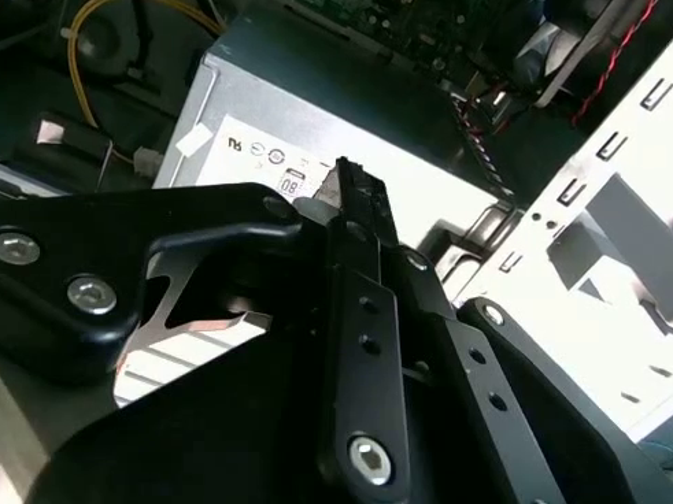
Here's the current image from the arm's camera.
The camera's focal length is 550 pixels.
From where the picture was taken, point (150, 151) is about 28.8 cm away.
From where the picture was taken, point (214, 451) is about 6.7 cm away.
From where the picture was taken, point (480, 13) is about 31.7 cm away.
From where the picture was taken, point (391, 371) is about 8.1 cm away.
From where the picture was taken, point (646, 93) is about 18.8 cm away.
